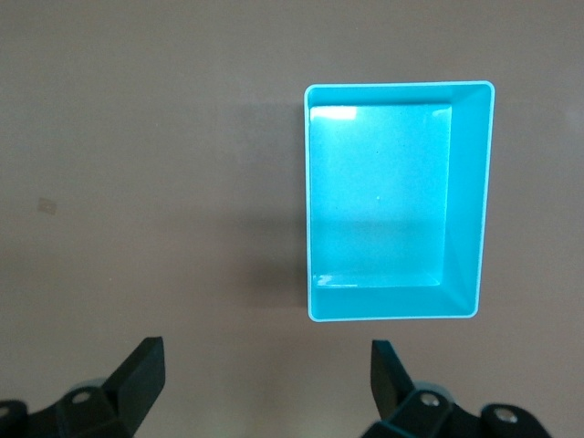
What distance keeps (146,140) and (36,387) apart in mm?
490

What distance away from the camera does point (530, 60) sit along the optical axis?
0.53 meters

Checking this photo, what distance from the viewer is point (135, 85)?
0.54 meters

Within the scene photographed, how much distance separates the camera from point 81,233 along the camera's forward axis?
0.58 metres

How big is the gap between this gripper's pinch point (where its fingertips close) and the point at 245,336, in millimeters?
473

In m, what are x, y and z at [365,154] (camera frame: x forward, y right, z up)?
(0.552, 0.111, 0.103)

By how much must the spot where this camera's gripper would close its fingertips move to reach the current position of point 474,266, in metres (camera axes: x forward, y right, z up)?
(0.323, 0.261, -0.005)

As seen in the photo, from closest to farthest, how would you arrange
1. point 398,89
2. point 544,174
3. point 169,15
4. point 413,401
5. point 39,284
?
point 413,401, point 398,89, point 169,15, point 544,174, point 39,284

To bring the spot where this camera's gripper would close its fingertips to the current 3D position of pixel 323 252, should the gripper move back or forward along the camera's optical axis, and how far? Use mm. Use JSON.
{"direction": "forward", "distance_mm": 415}

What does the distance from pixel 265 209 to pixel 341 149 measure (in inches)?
6.01

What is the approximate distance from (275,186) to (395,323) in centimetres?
31.0

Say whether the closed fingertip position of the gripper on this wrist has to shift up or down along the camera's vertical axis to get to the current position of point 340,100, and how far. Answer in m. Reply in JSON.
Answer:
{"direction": "up", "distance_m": 0.232}

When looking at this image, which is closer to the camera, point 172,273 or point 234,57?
point 234,57

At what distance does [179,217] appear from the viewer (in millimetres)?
573

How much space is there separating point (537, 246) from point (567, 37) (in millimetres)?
320

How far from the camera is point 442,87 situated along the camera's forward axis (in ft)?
1.48

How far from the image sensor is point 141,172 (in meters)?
0.56

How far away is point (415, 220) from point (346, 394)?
13.12 inches

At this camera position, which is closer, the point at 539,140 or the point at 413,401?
the point at 413,401

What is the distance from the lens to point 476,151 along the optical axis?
0.48 meters

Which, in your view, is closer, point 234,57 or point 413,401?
point 413,401

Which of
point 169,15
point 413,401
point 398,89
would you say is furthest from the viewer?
point 169,15

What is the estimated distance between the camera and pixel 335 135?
0.55 meters

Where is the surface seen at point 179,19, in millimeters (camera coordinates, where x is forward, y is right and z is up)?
(520, -171, 298)

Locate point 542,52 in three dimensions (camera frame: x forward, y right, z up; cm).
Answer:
(52.5, 37.3, 25.2)

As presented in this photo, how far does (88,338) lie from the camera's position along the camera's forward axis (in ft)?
2.01

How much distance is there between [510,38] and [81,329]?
83.7cm
